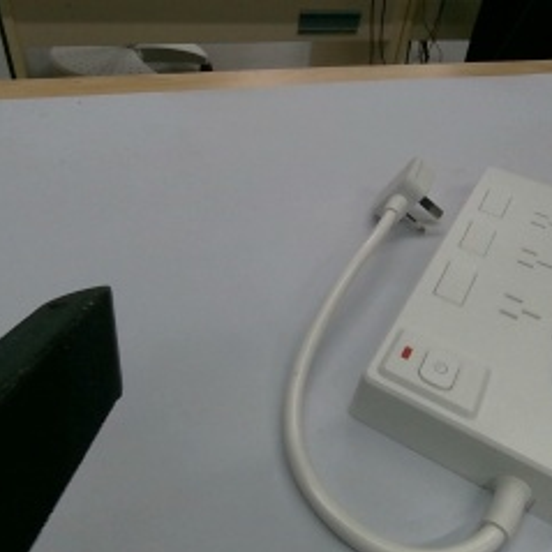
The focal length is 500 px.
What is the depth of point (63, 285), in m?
0.241
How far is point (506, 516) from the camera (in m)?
0.167
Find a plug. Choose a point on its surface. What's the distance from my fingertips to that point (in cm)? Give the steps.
Where the fingertips would meet: pixel (327, 310), depth ≈ 11.4 cm
Plug: pixel (405, 199), depth ≈ 29.0 cm
Forward = object depth − fingertip depth = 29.0 − 11.4 = 17.6 cm
Right of the fingertips ≈ 6.0 cm
Down from the fingertips ≈ -5.2 cm
Straight-line distance = √(forward² + right² + down²) = √(17.6² + 6.0² + (-5.2)²) = 19.3 cm
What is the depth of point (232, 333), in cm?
23.1
